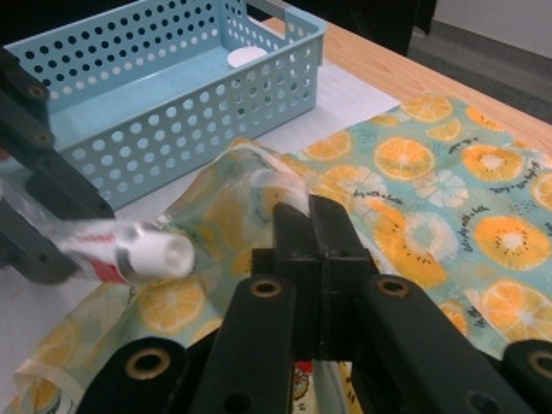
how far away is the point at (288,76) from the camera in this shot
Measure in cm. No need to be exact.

Around 34 cm

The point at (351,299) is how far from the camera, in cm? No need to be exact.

Around 8 cm

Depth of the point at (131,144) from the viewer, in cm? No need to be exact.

Around 29 cm

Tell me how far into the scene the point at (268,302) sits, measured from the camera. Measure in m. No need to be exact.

Around 0.07 m

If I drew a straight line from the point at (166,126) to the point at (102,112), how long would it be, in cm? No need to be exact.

Around 17 cm

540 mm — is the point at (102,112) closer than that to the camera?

Yep

